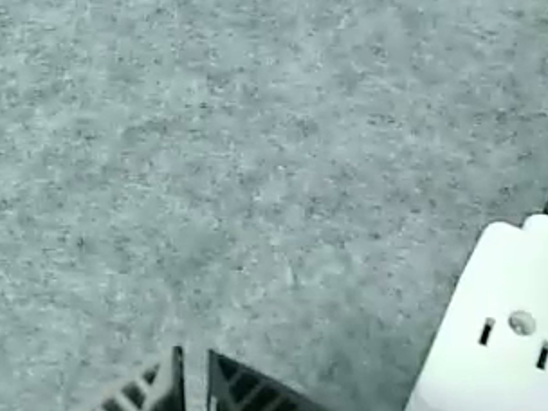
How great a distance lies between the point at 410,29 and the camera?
22.7cm

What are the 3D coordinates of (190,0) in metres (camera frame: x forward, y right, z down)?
(0.234, -0.024, -0.058)

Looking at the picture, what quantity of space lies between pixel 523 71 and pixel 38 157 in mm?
130

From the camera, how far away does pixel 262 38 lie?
227 mm

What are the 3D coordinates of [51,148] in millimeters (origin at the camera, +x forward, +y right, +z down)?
(214, -59, -15)

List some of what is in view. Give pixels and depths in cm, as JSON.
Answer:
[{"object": "white boxy outlet socket", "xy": [511, 366], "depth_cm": 15.9}]

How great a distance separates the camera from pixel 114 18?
0.765 feet

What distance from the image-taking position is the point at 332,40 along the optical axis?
22.6 centimetres

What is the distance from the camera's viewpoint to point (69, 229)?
0.664ft

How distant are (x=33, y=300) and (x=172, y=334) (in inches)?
1.38

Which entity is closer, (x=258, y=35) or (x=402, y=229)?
(x=402, y=229)

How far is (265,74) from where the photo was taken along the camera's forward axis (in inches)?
8.74

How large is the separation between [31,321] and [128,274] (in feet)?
0.082

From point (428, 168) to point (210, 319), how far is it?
0.067 m

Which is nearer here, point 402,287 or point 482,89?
point 402,287

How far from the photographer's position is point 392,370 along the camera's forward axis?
183 millimetres

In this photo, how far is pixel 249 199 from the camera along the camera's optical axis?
20.5 cm

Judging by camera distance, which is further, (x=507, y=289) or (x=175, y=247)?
(x=175, y=247)
